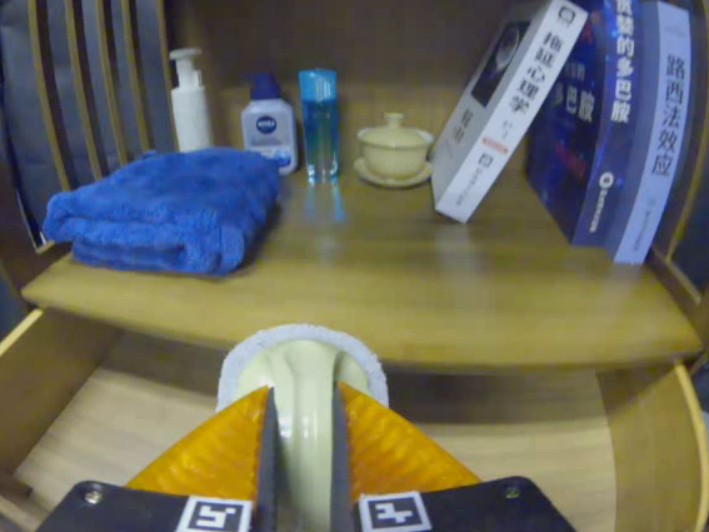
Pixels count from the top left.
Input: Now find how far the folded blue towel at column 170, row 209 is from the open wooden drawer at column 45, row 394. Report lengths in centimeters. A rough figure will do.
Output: approximately 23cm
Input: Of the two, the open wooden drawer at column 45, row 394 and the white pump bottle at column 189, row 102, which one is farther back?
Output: the white pump bottle
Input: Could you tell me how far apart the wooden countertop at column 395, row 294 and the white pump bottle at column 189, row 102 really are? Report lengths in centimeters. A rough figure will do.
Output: approximately 34cm
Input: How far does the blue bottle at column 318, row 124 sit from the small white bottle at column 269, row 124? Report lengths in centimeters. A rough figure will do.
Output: approximately 6cm
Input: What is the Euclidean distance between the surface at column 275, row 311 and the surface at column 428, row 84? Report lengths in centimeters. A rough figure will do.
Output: approximately 36cm
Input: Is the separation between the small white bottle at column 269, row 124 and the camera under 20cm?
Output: no
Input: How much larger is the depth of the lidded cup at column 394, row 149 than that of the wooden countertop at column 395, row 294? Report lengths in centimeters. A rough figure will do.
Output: approximately 11cm
